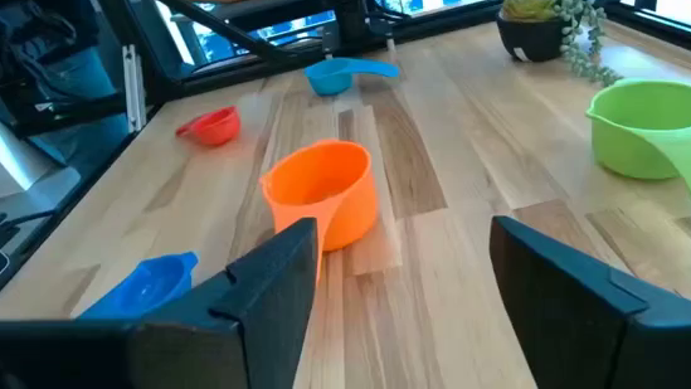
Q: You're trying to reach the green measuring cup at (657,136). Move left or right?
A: Right.
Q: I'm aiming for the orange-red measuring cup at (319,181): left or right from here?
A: Left.
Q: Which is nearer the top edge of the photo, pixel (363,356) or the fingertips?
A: The fingertips.
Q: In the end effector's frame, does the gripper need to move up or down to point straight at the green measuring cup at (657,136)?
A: Down.
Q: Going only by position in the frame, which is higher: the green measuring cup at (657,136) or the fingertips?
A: The green measuring cup at (657,136).
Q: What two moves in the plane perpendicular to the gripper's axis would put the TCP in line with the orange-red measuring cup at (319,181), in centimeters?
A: Left by 5.3 cm, down by 7.9 cm.
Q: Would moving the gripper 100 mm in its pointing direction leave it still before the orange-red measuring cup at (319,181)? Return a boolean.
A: True
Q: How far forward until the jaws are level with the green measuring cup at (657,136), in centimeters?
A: Around 15.9 cm.
